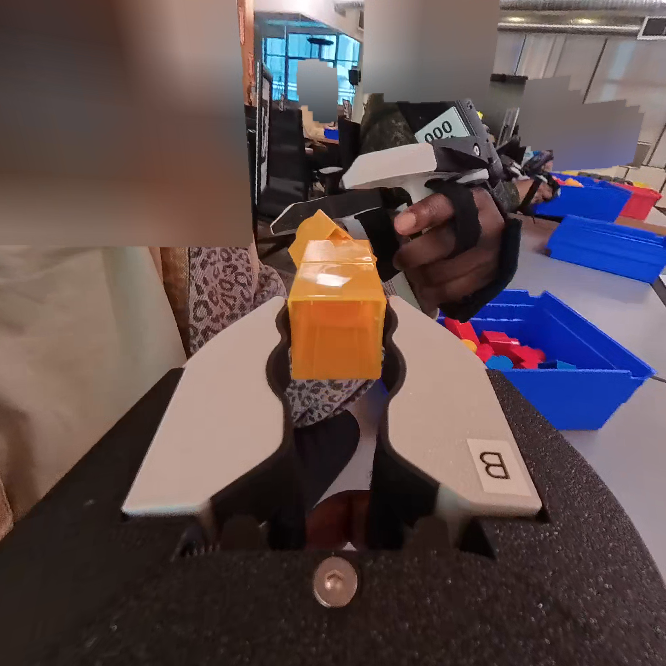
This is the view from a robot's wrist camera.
Distance from camera: which is greater, the point at (334, 386) or the point at (194, 378)? Reply in plain English.

Of the point at (334, 386) and the point at (194, 378), the one farther from the camera is the point at (334, 386).

which one is more distant the point at (382, 122) or the point at (211, 391)
Reply in plain English.

Of the point at (382, 122) and the point at (211, 391), the one farther from the camera is the point at (382, 122).

Quick one: the point at (511, 483) or the point at (365, 280), which is farther out from the camera? Reply in plain English.

Of the point at (365, 280) and the point at (511, 483), the one farther from the camera is the point at (365, 280).

Report the depth value at the point at (345, 455). Reply in plain English.

From the look of it, the point at (345, 455) is 38.7 centimeters from the camera.

Q: distance between the point at (345, 455) and the point at (334, 386)? Reply in plain English.

The distance separating the point at (345, 455) and the point at (334, 386) is roughly 7.7 centimeters.

